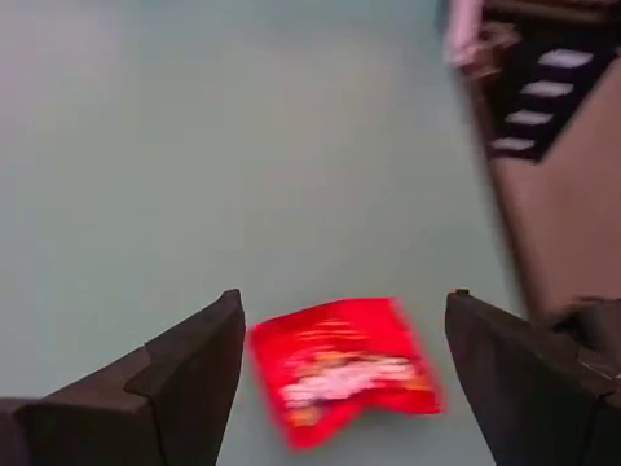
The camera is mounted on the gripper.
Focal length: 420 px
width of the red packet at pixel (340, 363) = 77 mm
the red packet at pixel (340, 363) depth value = 193 mm
